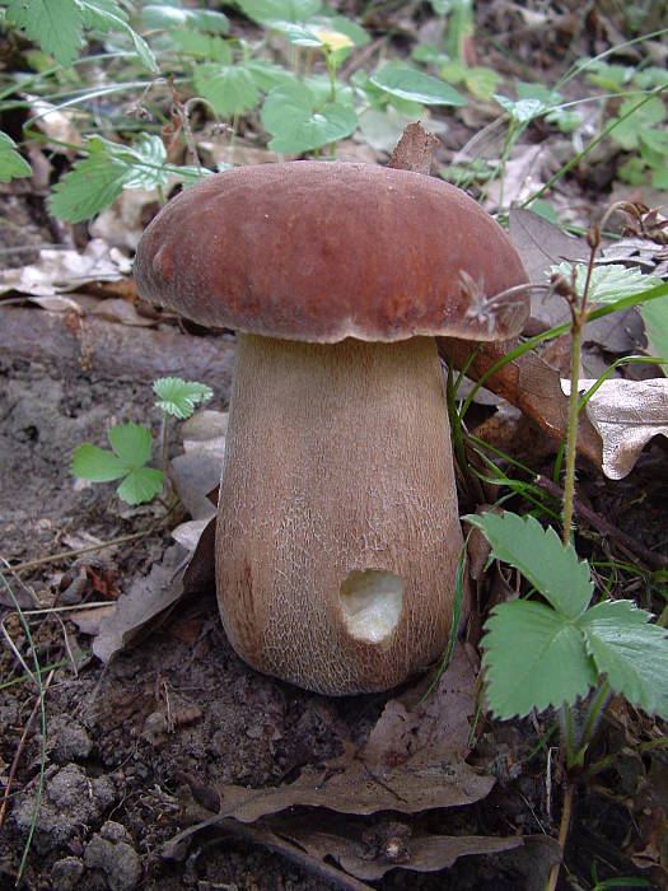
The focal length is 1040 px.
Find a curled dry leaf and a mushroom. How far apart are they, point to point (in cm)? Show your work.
Curled dry leaf: pixel (388, 760), depth ~ 27.8 cm
Mushroom: pixel (334, 402), depth ~ 28.0 cm
Gap in the image plane ~ 9.7 cm
Depth gap = 28.0 - 27.8 = 0.2 cm
Straight-line distance = sqrt(gap in the image plane**2 + depth gap**2) = sqrt(9.7**2 + 0.2**2) = 9.7 cm
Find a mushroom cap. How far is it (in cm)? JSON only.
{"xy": [334, 256], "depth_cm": 24.6}
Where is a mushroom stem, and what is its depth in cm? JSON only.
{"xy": [339, 512], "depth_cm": 28.2}
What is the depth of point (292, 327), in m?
0.25
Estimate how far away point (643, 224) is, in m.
0.32
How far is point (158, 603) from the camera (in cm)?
31.9
